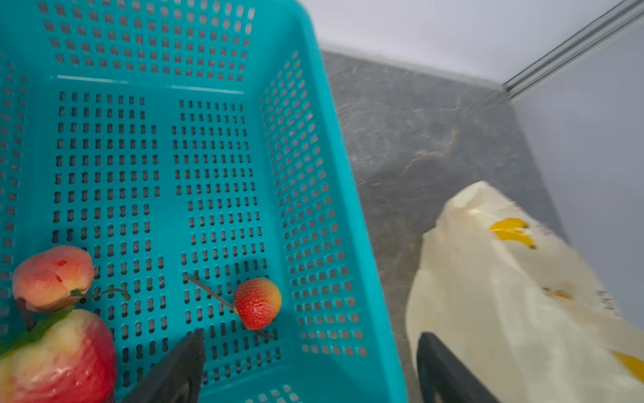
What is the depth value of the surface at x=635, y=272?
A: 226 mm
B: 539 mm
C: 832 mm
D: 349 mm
B
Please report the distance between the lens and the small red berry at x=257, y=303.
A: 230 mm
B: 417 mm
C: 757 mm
A
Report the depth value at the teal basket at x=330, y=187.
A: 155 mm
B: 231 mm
B
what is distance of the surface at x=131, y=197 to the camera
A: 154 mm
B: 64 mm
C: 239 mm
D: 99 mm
C
